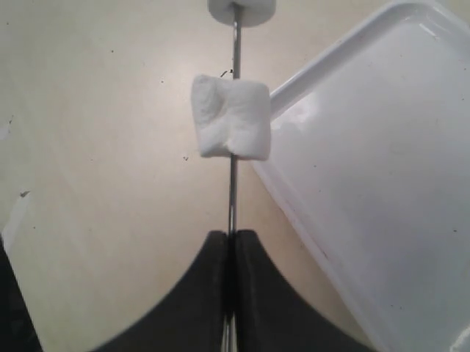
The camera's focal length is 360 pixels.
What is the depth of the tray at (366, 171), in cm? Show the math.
Actual size: about 23.3 cm
Opposite edges: (362, 24), (362, 325)
Apparent size = 325 - 24 = 301 px
Depth = focal length * actual size / apparent size = 360 * 23.3 / 301 = 27.9 cm
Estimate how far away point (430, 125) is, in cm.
26.9
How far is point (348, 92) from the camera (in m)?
0.300
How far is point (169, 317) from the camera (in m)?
0.069
